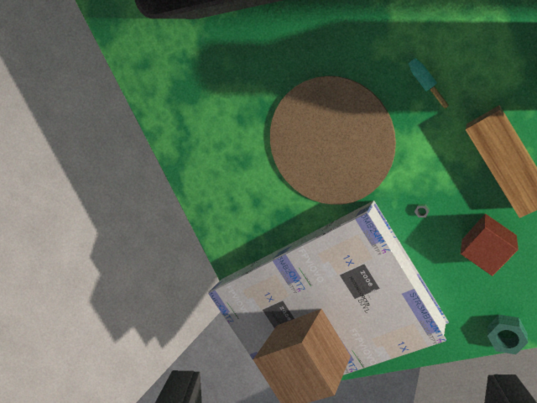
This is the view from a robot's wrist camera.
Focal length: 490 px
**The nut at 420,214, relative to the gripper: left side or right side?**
right

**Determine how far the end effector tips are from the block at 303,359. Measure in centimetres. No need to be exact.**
around 26 cm

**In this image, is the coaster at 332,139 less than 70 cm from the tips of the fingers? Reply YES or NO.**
YES

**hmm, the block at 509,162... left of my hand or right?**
right

